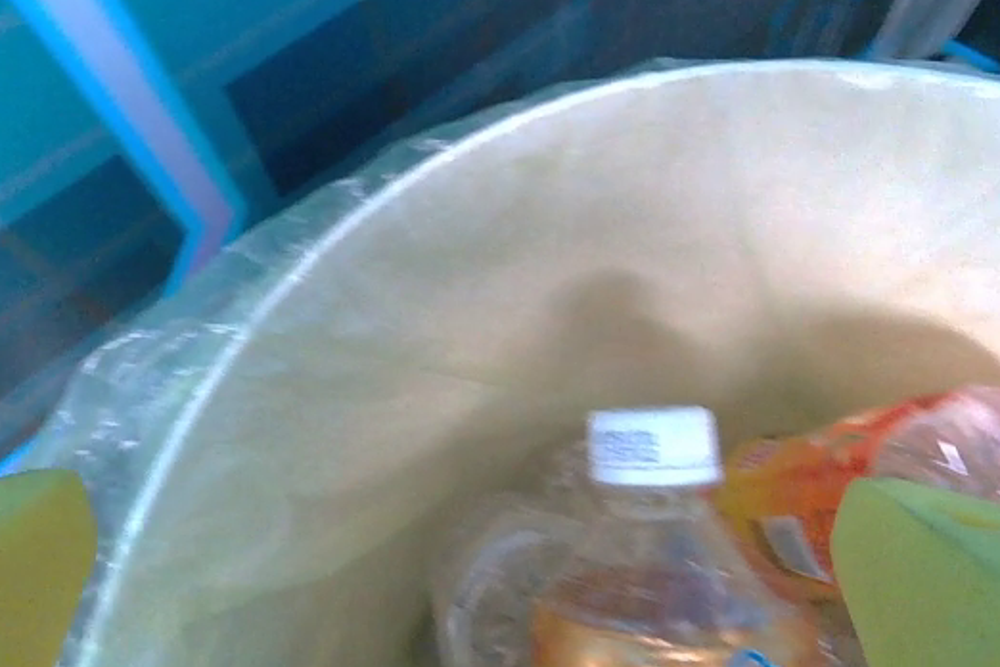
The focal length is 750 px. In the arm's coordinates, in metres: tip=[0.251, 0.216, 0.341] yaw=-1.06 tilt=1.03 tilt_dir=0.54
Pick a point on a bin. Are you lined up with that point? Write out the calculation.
Bin: pixel (470, 278)
Where the gripper would land if lowered vertically: (491, 614)
Gap right in the image ≈ -0.002 m
Gap up in the image ≈ 0.076 m
Image right, in the arm's axes = (cos(yaw), sin(yaw)) = (cos(-1.06), sin(-1.06)) = (0.489, -0.872)
Image up, in the arm's axes = (-sin(yaw), cos(yaw)) = (0.872, 0.489)
Move = gap right × image right + gap up × image up = -0.002 × (0.489, -0.872) + 0.076 × (0.872, 0.489) = (0.065, 0.039) m
New position = tip + move = (0.251, 0.216) + (0.065, 0.039) = (0.316, 0.255) m
Distance to move = √(0.065² + 0.039²) = 0.076 m
Lined up (within 0.02 m)? 0.076 ≥ 0.02, so no
